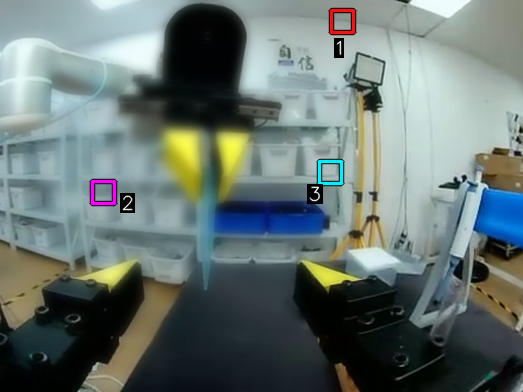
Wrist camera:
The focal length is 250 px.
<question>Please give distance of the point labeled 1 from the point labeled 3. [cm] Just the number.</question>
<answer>181</answer>
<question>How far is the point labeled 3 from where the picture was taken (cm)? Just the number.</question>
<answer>182</answer>
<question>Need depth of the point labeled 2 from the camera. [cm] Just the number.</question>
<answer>233</answer>
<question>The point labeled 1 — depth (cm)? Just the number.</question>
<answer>221</answer>
